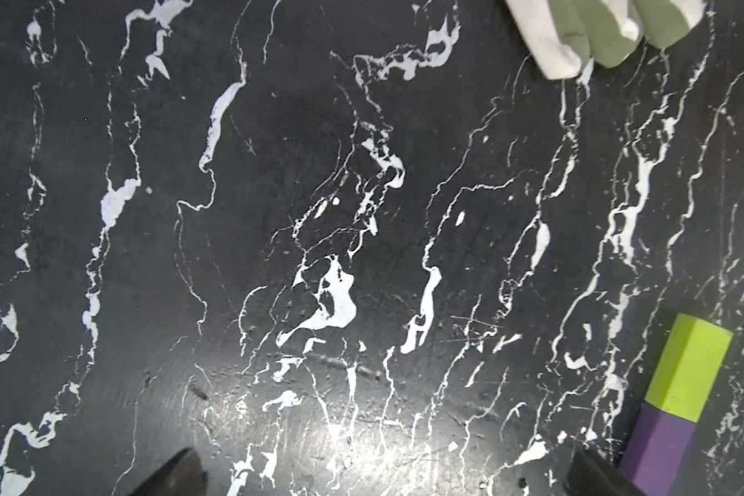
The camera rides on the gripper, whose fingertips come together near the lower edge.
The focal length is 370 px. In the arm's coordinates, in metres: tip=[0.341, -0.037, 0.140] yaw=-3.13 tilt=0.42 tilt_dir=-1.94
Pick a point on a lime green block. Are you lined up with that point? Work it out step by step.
Lime green block: pixel (694, 352)
Spot straight below the gripper: (357, 333)
Offset right in the picture: about 0.213 m
Offset up in the picture: about -0.016 m
Picture right, in the arm's axes = (cos(yaw), sin(yaw)) = (cos(-3.13), sin(-3.13)) = (-1.000, -0.012)
Picture up, in the arm's axes = (-sin(yaw), cos(yaw)) = (0.012, -1.000)
Move = offset right * picture right + offset up * picture up = 0.213 * (-1.000, -0.012) + (-0.016) * (0.012, -1.000) = (-0.213, 0.013) m
New position = tip + move = (0.341, -0.037) + (-0.213, 0.013) = (0.128, -0.024) m
Distance to move = sqrt((-0.213)^2 + 0.013^2) = 0.213 m
Lined up (within 0.02 m)? 0.213 >= 0.02, so no
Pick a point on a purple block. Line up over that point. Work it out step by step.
Purple block: pixel (661, 435)
Spot straight below the gripper: (357, 333)
Offset right in the picture: about 0.193 m
Offset up in the picture: about -0.067 m
Picture right, in the arm's axes = (cos(yaw), sin(yaw)) = (cos(-3.13), sin(-3.13)) = (-1.000, -0.012)
Picture up, in the arm's axes = (-sin(yaw), cos(yaw)) = (0.012, -1.000)
Move = offset right * picture right + offset up * picture up = 0.193 * (-1.000, -0.012) + (-0.067) * (0.012, -1.000) = (-0.194, 0.065) m
New position = tip + move = (0.341, -0.037) + (-0.194, 0.065) = (0.147, 0.028) m
Distance to move = sqrt((-0.194)^2 + 0.065^2) = 0.205 m
Lined up already (within 0.02 m)? 0.205 >= 0.02, so no
